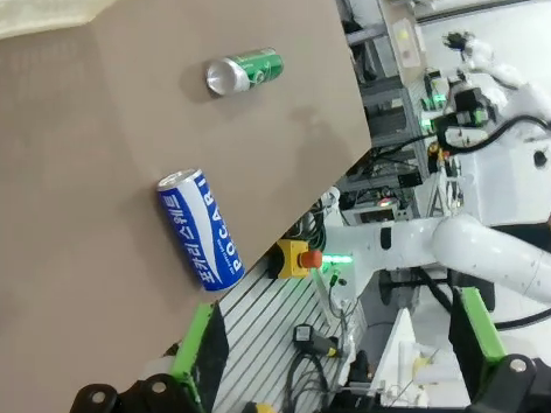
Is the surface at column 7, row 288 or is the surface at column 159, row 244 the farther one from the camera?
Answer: The surface at column 159, row 244
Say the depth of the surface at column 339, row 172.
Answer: 884 millimeters
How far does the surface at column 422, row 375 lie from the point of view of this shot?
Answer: 1215 millimeters
